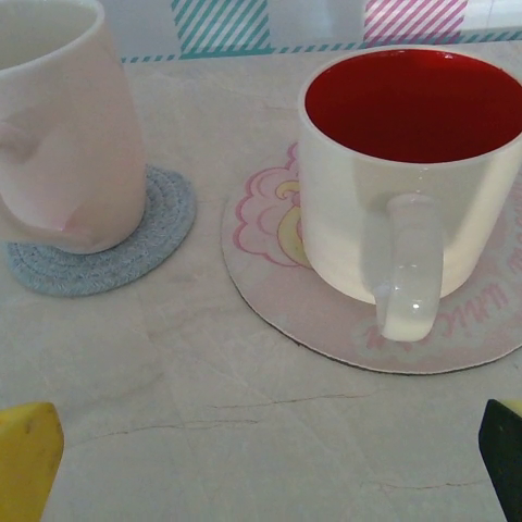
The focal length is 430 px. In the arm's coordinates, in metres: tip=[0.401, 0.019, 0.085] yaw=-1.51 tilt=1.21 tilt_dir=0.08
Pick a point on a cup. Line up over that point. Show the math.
Cup: pixel (415, 135)
Spot straight below the gripper: (285, 507)
Gap right in the image ≈ 0.070 m
Gap up in the image ≈ 0.145 m
Image right, in the arm's axes = (cos(yaw), sin(yaw)) = (cos(-1.51), sin(-1.51)) = (0.061, -0.998)
Image up, in the arm's axes = (-sin(yaw), cos(yaw)) = (0.998, 0.061)
Move = gap right × image right + gap up × image up = 0.070 × (0.061, -0.998) + 0.145 × (0.998, 0.061) = (0.149, -0.061) m
Goal = tip + move = (0.401, 0.019) + (0.149, -0.061) = (0.550, -0.042) m
Distance to move = √(0.149² + (-0.061)²) = 0.161 m
Lined up before the move (within 0.02 m)? 0.161 ≥ 0.02, so no
